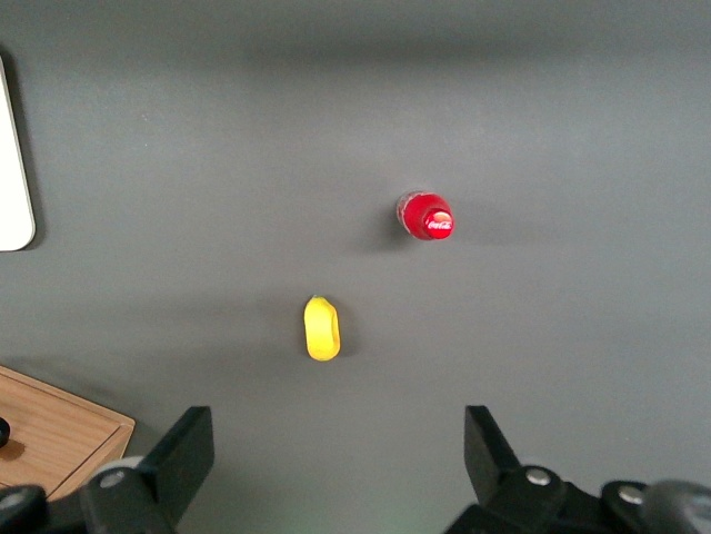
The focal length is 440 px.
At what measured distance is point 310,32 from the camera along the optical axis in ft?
1.72

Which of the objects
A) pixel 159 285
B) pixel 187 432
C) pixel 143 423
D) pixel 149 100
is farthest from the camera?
pixel 143 423

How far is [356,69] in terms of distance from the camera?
1.762 ft

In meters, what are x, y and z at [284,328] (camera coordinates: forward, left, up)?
(0.605, 0.106, -0.089)

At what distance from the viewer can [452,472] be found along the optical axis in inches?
26.60

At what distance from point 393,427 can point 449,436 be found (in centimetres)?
8.8

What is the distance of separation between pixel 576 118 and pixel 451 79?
16.6 centimetres

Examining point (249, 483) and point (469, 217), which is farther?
point (249, 483)

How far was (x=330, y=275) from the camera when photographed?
0.59 metres

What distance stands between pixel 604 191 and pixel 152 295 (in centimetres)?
61.1

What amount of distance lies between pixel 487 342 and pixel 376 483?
27.1 cm

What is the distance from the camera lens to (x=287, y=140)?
1.809 ft

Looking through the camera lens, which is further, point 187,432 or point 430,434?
point 430,434

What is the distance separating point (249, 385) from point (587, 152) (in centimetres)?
54.9

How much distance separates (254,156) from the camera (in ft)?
1.82

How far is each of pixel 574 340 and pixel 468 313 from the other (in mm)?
160

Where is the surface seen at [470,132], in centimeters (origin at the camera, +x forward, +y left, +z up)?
(55.8, -13.7, 16.5)

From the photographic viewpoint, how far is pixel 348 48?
531 mm

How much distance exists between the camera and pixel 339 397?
24.81 inches

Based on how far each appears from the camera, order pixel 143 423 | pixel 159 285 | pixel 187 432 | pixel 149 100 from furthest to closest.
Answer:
1. pixel 143 423
2. pixel 159 285
3. pixel 149 100
4. pixel 187 432

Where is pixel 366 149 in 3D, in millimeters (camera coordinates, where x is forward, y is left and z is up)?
(557, -5, 144)

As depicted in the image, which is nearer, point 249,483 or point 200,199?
point 200,199

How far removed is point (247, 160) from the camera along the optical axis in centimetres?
55.4
